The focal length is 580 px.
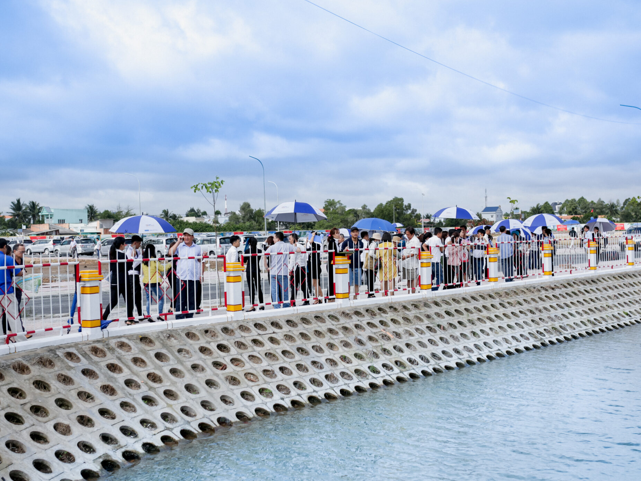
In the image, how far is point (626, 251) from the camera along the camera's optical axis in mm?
23928

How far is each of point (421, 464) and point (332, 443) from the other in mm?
1432

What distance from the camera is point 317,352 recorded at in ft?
38.4

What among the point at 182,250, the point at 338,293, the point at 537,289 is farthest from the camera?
the point at 537,289

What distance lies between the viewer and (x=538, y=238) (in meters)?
20.0

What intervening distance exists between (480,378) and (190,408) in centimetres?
649

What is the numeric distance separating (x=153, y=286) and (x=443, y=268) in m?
8.37

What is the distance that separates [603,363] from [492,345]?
102 inches

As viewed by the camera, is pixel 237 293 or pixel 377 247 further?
pixel 377 247

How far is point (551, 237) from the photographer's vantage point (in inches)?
794

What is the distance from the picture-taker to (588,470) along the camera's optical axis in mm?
7687

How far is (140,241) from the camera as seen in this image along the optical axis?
11.3 meters

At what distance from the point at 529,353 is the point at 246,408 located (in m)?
8.64

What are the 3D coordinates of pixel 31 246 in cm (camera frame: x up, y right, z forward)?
(-49, -2117, 4271)

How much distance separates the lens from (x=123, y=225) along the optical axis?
12.6 metres

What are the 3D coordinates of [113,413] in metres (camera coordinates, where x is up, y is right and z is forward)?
(-2.48, -2.97, 8.34)

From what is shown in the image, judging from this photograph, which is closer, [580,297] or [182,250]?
[182,250]

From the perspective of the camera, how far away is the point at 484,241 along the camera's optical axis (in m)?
17.3

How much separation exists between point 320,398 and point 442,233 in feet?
24.1

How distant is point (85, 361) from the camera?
8.89 m

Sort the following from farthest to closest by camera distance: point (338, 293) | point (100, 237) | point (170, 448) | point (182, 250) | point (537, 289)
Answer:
point (100, 237) > point (537, 289) > point (338, 293) > point (182, 250) > point (170, 448)

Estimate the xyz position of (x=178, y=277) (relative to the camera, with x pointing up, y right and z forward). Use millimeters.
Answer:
(-721, -2721, 11173)

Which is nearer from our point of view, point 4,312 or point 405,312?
point 4,312
